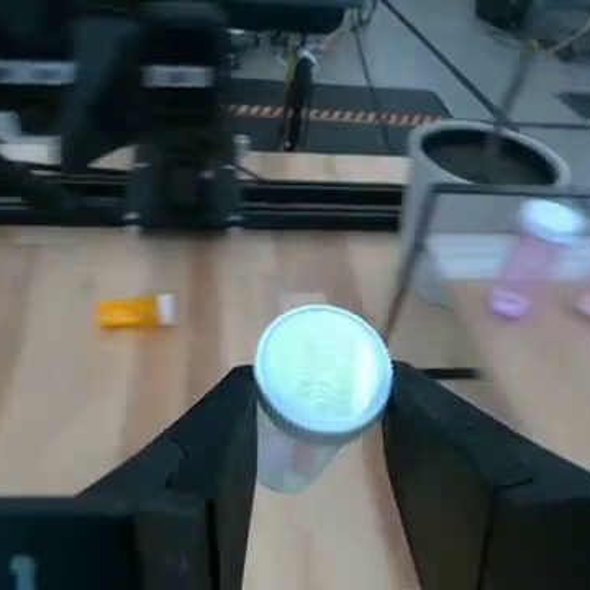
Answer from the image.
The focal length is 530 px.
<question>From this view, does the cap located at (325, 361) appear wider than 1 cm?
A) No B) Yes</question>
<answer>B</answer>
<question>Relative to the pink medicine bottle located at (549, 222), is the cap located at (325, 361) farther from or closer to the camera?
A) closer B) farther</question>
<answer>A</answer>
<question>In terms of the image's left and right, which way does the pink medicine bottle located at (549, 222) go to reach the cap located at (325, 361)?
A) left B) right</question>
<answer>A</answer>
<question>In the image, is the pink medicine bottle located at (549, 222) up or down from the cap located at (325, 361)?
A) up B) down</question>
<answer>A</answer>
